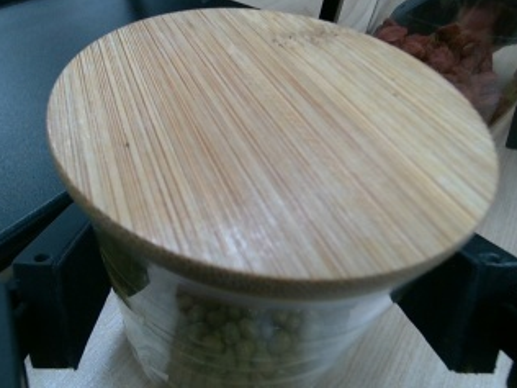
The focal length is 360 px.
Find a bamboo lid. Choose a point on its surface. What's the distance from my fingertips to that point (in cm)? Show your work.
Where the fingertips would meet: at (243, 215), depth ≈ 11.4 cm
Bamboo lid: at (272, 151), depth ≈ 5.4 cm
Ahead = object depth − fingertip depth = 5.4 − 11.4 = -6.0 cm
Right of the fingertips ≈ -0.1 cm
Down from the fingertips ≈ -1.4 cm
Distance = √(ahead² + right² + down²) = √((-6.0)² + (-0.1)² + (-1.4)²) = 6.2 cm
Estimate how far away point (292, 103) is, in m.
0.062
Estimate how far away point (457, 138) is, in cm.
5.7
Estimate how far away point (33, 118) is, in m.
0.168
